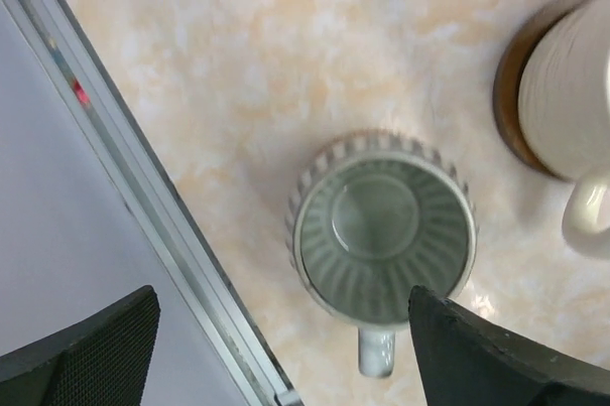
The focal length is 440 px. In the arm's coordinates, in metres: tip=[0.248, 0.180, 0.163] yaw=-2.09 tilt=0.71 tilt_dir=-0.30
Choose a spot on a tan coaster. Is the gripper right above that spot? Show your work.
Tan coaster: at (509, 60)
Going straight down, the gripper lands at: (322, 235)
Error right in the image ≈ 0.106 m
Error up in the image ≈ 0.104 m
Image right, in the arm's axes = (cos(yaw), sin(yaw)) = (cos(-2.09), sin(-2.09)) = (-0.496, -0.868)
Image up, in the arm's axes = (-sin(yaw), cos(yaw)) = (0.868, -0.496)
Move = error right × image right + error up × image up = 0.106 × (-0.496, -0.868) + 0.104 × (0.868, -0.496) = (0.038, -0.144) m
New position = tip + move = (0.248, 0.180) + (0.038, -0.144) = (0.286, 0.036) m
Length of the move = √(0.038² + (-0.144)²) = 0.149 m
Lined up (within 0.02 m)? 0.149 ≥ 0.02, so no
